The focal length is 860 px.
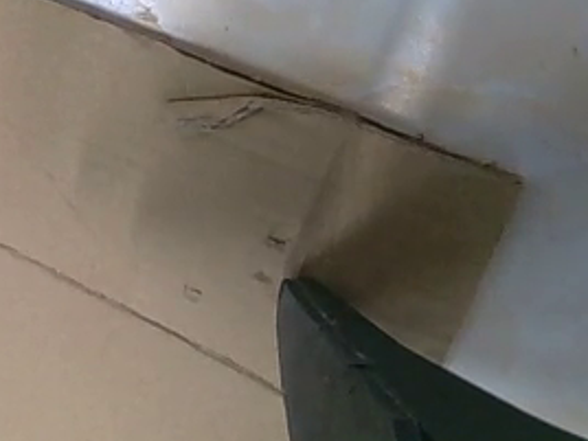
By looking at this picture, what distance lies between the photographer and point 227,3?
5.32 inches

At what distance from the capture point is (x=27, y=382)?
0.197 meters

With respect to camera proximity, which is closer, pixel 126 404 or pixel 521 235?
pixel 521 235

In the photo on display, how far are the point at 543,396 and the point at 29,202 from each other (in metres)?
0.100

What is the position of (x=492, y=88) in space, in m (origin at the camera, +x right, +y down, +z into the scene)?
(0.027, -0.019, 0.127)

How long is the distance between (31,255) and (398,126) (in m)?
0.085

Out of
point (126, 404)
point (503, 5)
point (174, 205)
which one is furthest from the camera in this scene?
point (126, 404)

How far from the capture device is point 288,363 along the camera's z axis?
0.142 metres

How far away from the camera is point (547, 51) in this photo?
12.2 cm

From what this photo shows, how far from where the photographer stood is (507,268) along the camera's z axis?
14.0 cm

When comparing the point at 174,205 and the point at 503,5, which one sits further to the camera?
the point at 174,205

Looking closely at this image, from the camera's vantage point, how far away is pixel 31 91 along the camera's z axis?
0.157m

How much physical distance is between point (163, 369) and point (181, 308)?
0.017 m

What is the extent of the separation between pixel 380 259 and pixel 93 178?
0.056 meters

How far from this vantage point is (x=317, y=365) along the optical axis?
121mm

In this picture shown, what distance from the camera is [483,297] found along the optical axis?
0.144m

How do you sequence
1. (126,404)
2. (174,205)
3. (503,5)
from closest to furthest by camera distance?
(503,5) < (174,205) < (126,404)

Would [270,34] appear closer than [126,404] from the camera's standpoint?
Yes

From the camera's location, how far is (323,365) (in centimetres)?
11.7

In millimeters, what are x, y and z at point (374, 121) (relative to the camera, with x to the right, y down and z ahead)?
(12, -15, 136)

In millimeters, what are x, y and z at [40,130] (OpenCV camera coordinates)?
(-49, -17, 161)

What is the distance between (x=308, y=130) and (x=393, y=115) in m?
0.014

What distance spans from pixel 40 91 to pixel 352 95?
60 millimetres
